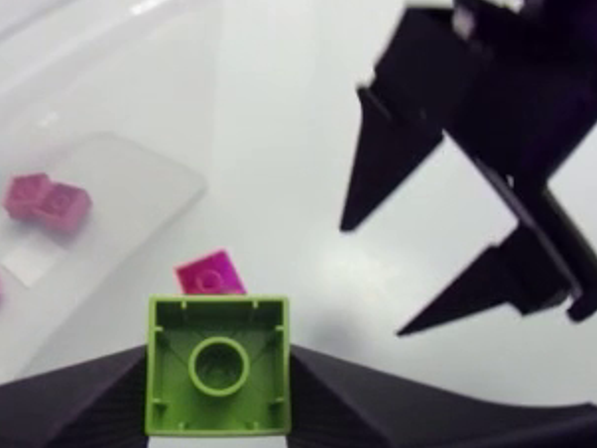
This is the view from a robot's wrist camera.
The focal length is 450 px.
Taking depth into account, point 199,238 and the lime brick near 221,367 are 22.2 cm apart.
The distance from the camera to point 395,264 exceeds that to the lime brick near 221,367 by 21.4 cm.
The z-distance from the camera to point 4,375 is 22.9 cm.
